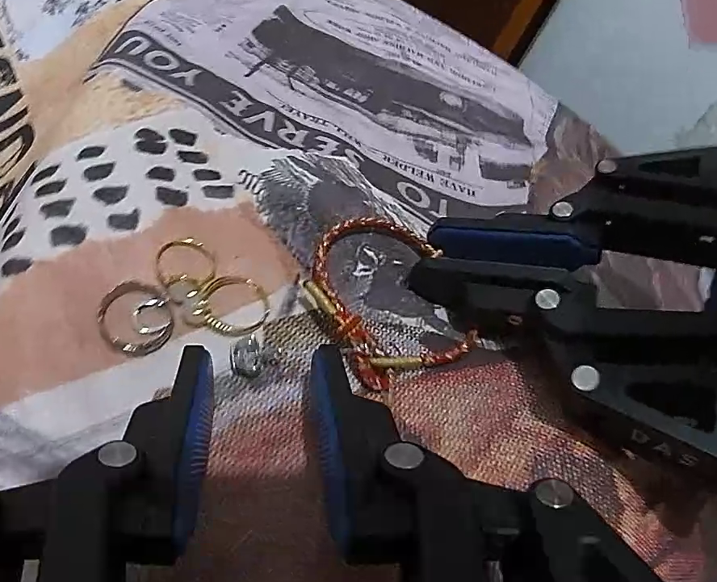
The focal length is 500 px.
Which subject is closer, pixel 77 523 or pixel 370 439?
pixel 77 523

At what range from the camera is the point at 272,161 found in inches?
7.30

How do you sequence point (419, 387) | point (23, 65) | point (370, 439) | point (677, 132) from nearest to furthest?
point (370, 439) < point (419, 387) < point (23, 65) < point (677, 132)

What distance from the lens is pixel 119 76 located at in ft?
0.574

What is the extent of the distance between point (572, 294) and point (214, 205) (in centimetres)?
11.8

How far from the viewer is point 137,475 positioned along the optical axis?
0.073 meters

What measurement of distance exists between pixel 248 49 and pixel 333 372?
19.4 centimetres

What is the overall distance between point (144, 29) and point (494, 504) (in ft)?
0.766

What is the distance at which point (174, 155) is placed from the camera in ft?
0.545

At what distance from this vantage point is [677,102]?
90.5cm

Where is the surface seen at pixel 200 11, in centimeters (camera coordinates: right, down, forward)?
(-8.2, -15.3, 23.0)

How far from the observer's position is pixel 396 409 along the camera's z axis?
0.134 metres

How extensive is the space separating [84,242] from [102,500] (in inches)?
3.86

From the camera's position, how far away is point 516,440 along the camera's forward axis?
128 mm

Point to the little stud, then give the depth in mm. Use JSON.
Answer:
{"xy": [249, 358], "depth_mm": 135}

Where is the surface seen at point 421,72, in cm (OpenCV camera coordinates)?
(4.3, -13.3, 28.5)

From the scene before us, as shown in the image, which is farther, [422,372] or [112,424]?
[422,372]

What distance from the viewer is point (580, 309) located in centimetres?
12.9
